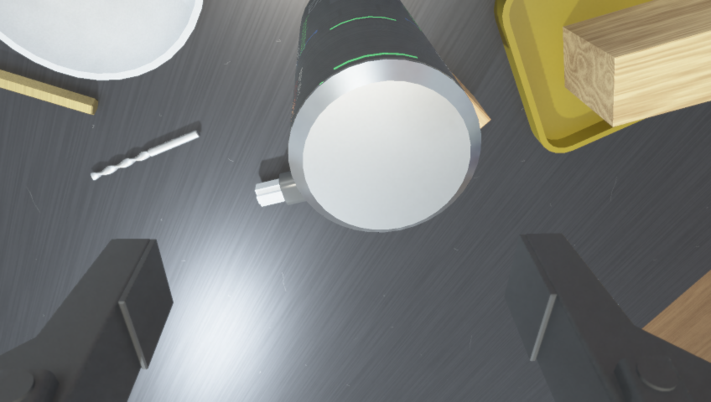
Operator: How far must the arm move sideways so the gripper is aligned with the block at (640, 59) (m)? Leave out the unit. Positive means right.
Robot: 0.126
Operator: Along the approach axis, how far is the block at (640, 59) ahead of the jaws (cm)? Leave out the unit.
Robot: 12.6
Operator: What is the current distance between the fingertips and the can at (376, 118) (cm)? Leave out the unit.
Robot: 4.6
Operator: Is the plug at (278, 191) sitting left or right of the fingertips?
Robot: left
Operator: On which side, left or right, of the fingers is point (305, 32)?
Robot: left
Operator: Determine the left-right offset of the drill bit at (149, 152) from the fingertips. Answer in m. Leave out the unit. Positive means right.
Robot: -0.104
